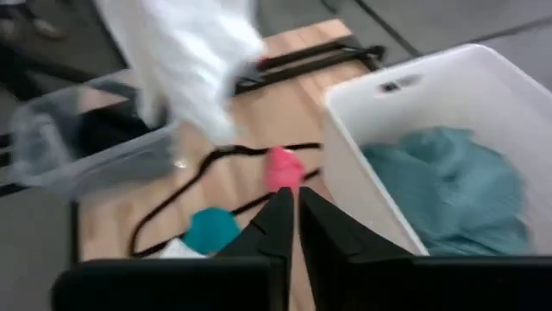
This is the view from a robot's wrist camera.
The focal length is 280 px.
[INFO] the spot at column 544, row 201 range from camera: 424 millimeters.
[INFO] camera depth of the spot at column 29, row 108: 490 millimeters.
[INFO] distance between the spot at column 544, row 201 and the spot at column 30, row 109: 864 millimeters.
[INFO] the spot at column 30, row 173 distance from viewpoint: 425 millimeters.
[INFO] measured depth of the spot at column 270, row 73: 711 millimeters.
